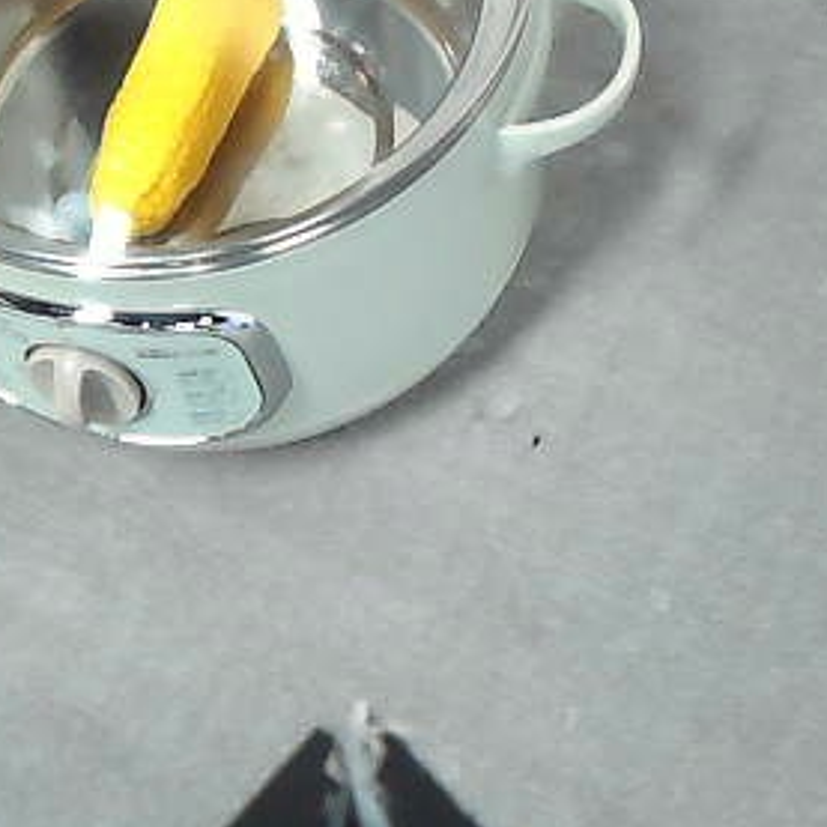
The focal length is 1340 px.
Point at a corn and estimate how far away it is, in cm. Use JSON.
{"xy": [216, 13], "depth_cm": 48.3}
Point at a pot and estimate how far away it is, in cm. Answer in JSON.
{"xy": [344, 249], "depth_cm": 40.1}
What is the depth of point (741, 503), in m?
0.49
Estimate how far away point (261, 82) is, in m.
0.52
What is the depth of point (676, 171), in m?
0.55
